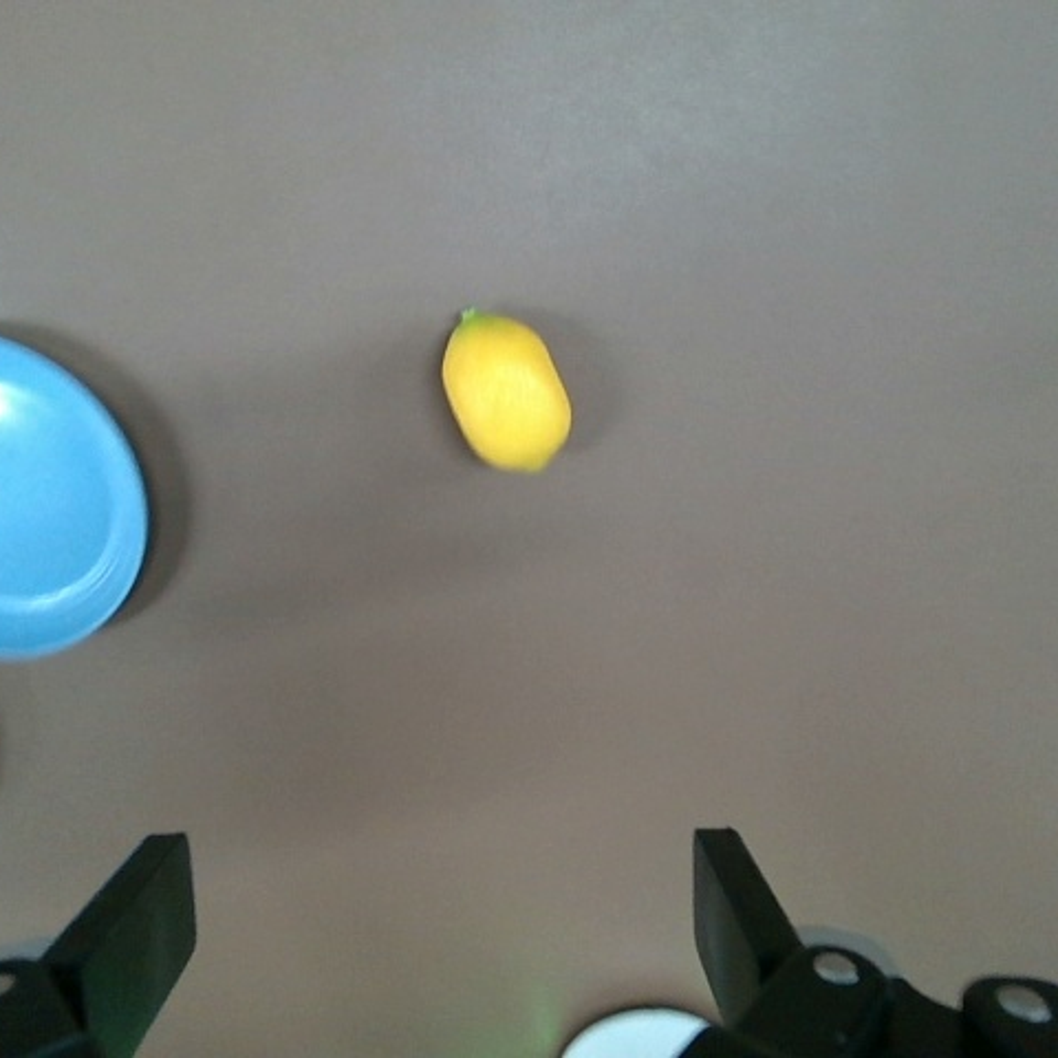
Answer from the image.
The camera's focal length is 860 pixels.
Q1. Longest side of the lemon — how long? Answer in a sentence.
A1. From one end to the other, the lemon is roughly 9.5 centimeters.

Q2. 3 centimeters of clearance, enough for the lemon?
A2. No

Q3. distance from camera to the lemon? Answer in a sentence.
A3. The camera sees the lemon at a depth of 44.8 centimeters.

